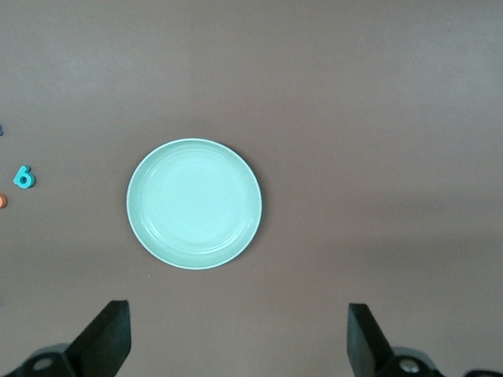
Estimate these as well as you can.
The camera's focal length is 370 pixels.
1. How much farther forward along the tool axis is the blue plate at (193,199) than the fingertips in inches? Answer in JSON.
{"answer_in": 15.8}
2. What side-to-side motion aligns the claw with the blue plate at (193,199) in inches? Answer in JSON. Positive means right.
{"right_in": -3.8}
